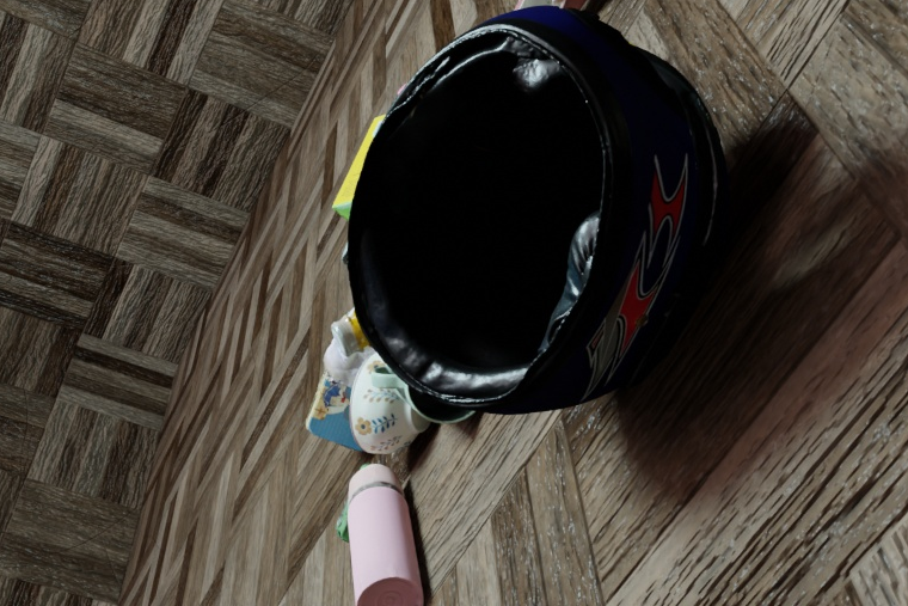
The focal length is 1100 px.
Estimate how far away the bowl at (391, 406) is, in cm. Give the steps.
Opposite edges: (361, 364), (411, 443)
Real size ≈ 10.3 cm
Apparent size = √((411 - 361)² + (443 - 364)²) = 93 px
Depth = focal length · real size / apparent size = 1100 · 10.3 / 93 = 121.8 cm
